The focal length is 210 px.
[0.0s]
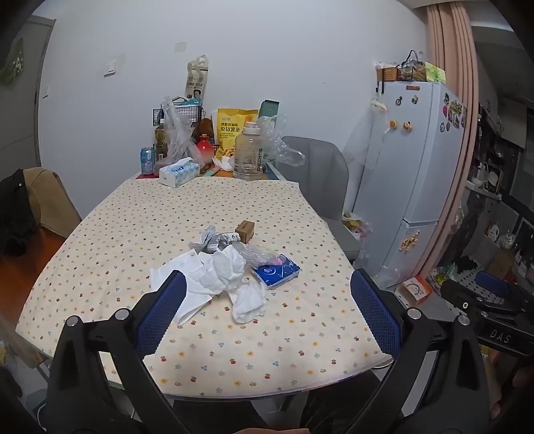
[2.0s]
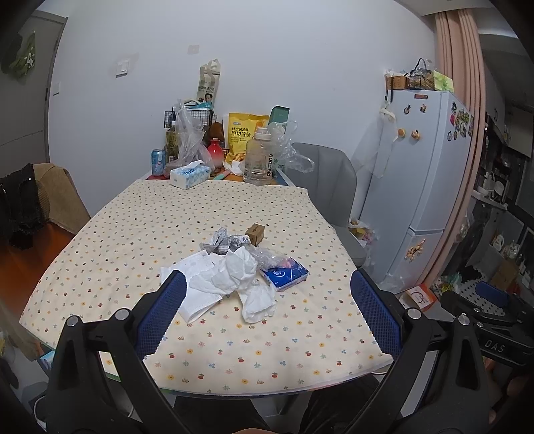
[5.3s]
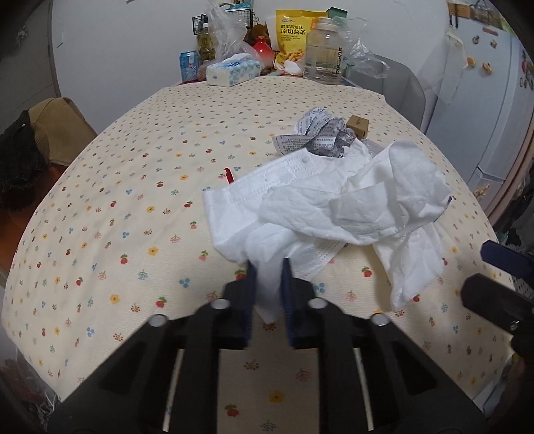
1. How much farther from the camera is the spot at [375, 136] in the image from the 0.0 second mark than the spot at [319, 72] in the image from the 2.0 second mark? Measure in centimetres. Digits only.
16.4
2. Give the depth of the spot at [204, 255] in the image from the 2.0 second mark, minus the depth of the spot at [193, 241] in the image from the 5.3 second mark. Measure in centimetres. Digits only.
19.7
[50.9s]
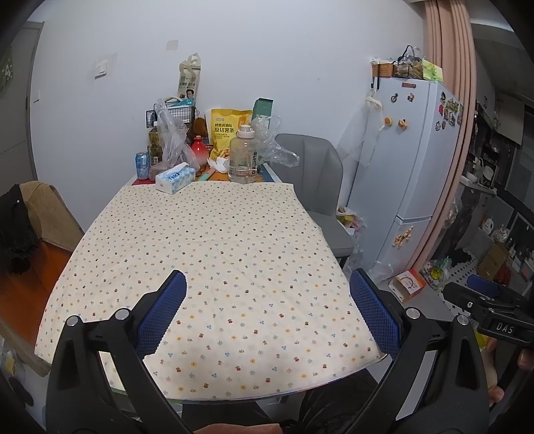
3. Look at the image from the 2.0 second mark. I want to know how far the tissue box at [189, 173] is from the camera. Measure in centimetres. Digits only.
67.8
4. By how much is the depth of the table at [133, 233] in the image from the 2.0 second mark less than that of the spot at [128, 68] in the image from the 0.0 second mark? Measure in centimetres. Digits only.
38.3
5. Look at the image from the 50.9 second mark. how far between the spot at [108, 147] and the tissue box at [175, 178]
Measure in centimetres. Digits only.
81.1
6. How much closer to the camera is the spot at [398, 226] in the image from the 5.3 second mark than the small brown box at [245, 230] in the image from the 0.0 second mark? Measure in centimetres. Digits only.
32.6
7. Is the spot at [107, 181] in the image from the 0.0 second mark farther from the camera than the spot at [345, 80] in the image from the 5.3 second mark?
Yes
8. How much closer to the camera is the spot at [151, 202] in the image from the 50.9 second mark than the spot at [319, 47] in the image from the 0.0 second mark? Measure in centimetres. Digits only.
34.9
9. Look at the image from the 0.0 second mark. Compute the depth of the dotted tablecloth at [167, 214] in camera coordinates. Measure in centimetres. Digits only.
50.0
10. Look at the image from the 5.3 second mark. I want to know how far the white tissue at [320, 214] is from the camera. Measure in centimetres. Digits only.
11.3
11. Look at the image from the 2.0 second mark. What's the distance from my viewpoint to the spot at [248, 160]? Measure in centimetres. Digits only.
79.7
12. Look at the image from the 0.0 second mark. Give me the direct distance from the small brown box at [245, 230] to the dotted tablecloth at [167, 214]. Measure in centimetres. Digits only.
23.7
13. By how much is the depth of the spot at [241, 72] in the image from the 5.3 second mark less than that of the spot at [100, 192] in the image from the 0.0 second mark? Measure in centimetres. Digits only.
65.2
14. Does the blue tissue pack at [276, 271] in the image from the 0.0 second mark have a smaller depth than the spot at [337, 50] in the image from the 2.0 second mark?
Yes
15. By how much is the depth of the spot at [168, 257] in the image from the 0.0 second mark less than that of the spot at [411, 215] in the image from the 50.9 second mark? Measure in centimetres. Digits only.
69.8
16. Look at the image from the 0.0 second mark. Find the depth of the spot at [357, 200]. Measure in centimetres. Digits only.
147.6
